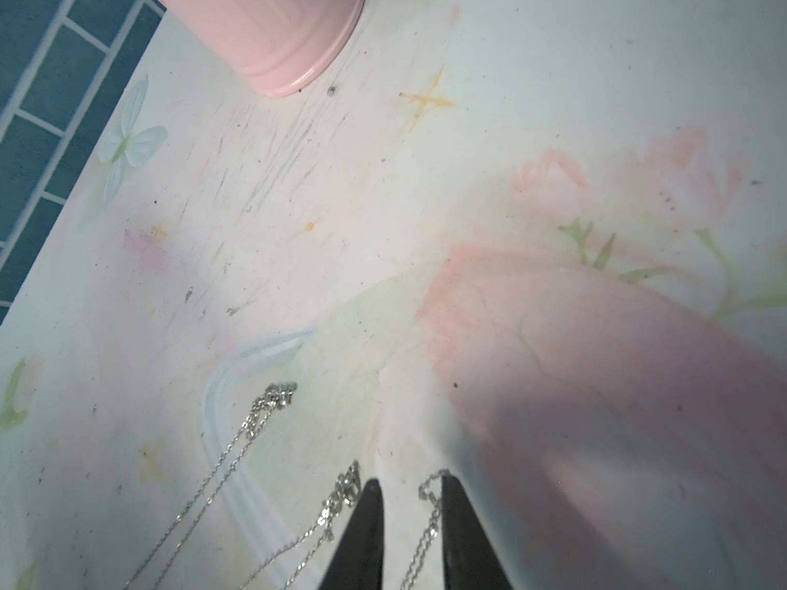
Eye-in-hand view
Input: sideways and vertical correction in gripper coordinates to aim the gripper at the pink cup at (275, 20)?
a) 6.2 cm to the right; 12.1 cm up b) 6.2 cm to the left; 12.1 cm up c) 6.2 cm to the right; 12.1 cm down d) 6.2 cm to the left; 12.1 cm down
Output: b
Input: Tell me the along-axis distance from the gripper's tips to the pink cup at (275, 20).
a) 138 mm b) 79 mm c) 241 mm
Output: a
